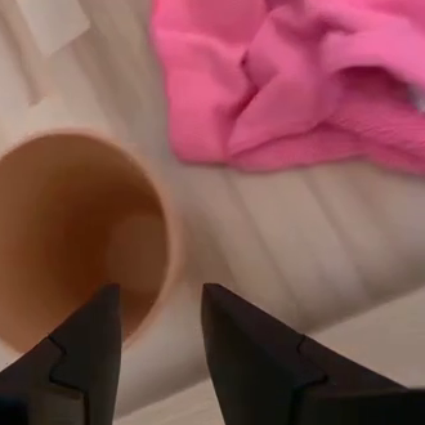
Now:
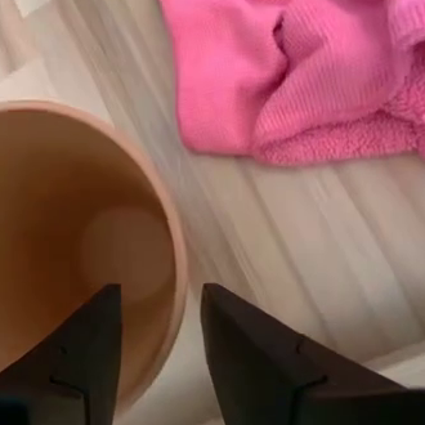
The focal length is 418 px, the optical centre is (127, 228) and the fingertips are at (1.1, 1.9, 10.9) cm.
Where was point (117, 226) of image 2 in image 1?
[129, 228]
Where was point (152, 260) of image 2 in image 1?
[155, 256]
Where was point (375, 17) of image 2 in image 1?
[315, 52]
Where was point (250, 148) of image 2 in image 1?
[226, 157]
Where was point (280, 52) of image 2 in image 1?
[247, 80]
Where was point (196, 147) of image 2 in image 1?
[184, 158]
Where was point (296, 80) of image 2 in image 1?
[259, 101]
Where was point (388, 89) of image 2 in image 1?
[327, 106]
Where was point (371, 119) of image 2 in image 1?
[321, 130]
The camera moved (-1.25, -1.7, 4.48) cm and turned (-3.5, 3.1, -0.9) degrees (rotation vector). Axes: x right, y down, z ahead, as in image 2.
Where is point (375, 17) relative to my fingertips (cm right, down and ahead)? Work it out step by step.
Match in image 1: (315, 52)
Lens distortion: small
Without the rotation = (315, 52) rotated by (3.5, -3.1, 0.9) degrees = (296, 28)
Disparity in x = 296 - 375 = -79 px
Pixels from centre = 296 - 127 = 169 px
Depth = (focal length * move right - pixels from centre * move ahead) / disparity = (418 * (-1.25) - 169 * 4.48) / (-79) = (-522.5 - 757.12) / (-79) = -1279.62 / (-79) = 16.2 cm
Right of the camera: about 9.7 cm
Down from the camera: about -8.3 cm
From the fingertips = (right, down, depth) - fingertips = (9.7, -8.3, 16.2) - (1.1, 1.9, 10.9) = (8.6, -10.2, 5.3) cm
Between the fingers? no
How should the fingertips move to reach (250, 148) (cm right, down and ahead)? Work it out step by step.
Match in image 1: (226, 157)
Lens distortion: small
Without the rotation = (226, 157) rotated by (3.5, -3.1, 0.9) degrees = (205, 133)
Disparity in x = 205 - 250 = -45 px
Pixels from centre = 205 - 127 = 78 px
Depth = (focal length * move right - pixels from centre * move ahead) / disparity = (418 * (-1.25) - 78 * 4.48) / (-45) = (-522.5 - 349.44) / (-45) = -871.94 / (-45) = 19.4 cm
Right of the camera = (x - centre x) * depth / focal length = (250 - 127) * 19.4 / 418 = 5.7 cm
Down from the camera = (y - centre y) * depth / focal length = (148 - 228) * 19.4 / 418 = -3.7 cm
From the fingertips = (right, down, depth) - fingertips = (5.7, -3.7, 19.4) - (1.1, 1.9, 10.9) = (4.6, -5.6, 8.5) cm
Between the fingers? no
